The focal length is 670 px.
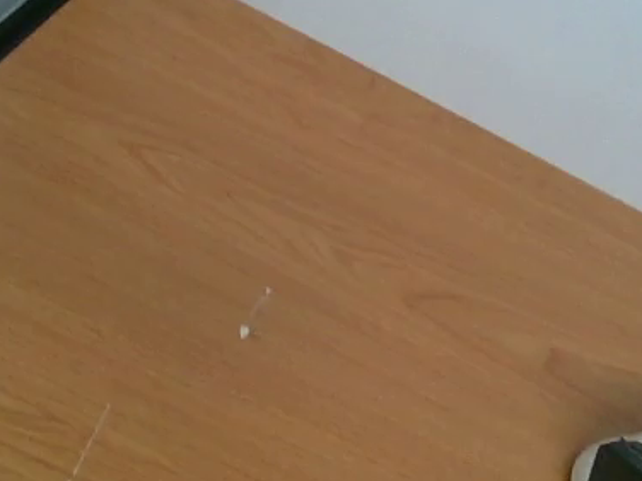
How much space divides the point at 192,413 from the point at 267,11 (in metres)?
0.363

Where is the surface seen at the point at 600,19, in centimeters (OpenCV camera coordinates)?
(20.0, -15.9, 49.0)

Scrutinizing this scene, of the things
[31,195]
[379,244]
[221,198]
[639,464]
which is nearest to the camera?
[639,464]

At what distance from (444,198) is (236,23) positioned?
0.730ft

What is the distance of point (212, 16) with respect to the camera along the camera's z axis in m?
0.540

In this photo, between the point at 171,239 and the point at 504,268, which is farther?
the point at 504,268

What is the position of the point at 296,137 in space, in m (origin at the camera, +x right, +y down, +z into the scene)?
(-0.019, -0.076, 0.494)

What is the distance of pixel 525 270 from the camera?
1.645ft

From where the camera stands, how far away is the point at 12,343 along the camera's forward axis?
13.00 inches

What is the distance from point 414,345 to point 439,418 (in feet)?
0.157

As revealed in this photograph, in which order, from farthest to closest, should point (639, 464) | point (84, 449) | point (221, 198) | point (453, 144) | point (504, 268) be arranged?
1. point (453, 144)
2. point (504, 268)
3. point (221, 198)
4. point (84, 449)
5. point (639, 464)

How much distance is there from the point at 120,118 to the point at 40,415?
21.0 centimetres

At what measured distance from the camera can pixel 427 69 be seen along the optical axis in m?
0.562

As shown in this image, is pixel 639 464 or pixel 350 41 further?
pixel 350 41

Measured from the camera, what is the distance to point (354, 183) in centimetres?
48.9

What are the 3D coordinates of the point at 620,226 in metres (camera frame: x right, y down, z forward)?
(0.251, -0.012, 0.576)

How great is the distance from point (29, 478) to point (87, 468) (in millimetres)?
26

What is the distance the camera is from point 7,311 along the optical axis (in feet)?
1.113

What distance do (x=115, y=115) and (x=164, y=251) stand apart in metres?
0.112

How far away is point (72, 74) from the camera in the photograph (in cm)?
44.9

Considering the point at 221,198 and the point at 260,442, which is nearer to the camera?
the point at 260,442

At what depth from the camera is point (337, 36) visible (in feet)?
1.854

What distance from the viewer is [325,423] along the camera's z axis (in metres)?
0.372
